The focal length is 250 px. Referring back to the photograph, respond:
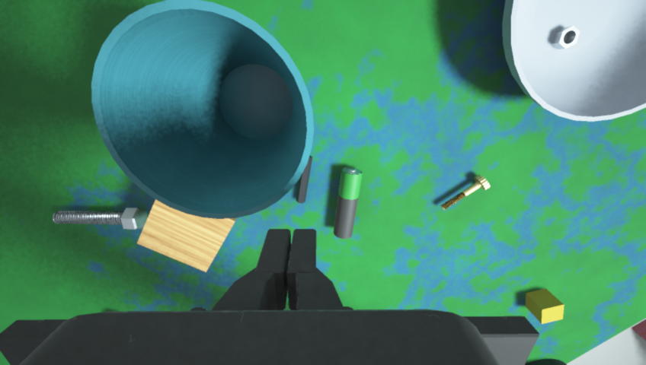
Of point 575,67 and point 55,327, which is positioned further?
point 575,67

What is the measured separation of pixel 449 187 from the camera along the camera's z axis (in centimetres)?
24.1

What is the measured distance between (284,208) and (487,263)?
22.9 centimetres

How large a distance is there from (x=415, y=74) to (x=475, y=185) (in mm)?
114

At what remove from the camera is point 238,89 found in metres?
0.198

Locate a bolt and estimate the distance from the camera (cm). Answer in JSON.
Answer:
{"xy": [467, 191], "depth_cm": 23.3}

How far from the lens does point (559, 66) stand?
0.654 feet

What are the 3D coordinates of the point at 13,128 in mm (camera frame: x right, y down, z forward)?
(-252, -44, 206)

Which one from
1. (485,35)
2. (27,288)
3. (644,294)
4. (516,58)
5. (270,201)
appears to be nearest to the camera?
(270,201)

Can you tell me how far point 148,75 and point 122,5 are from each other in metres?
0.108

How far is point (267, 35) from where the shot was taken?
9.6 centimetres

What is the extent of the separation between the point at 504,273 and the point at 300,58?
1.015 ft

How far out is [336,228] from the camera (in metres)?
0.238

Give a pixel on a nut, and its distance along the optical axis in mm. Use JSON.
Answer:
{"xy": [570, 39], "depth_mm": 190}

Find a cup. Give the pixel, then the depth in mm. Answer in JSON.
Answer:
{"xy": [202, 109], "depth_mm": 177}

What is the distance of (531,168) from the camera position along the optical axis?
0.777ft

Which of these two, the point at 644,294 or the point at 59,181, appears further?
the point at 644,294

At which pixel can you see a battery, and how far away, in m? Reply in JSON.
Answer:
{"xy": [347, 202], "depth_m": 0.223}

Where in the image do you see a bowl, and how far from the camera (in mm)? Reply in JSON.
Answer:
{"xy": [583, 67], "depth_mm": 198}

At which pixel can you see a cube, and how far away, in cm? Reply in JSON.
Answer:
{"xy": [184, 235], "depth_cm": 18.8}

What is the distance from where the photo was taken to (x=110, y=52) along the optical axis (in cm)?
9.6

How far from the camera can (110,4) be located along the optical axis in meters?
0.177

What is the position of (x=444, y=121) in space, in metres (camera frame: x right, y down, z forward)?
(0.104, -0.052, 0.217)
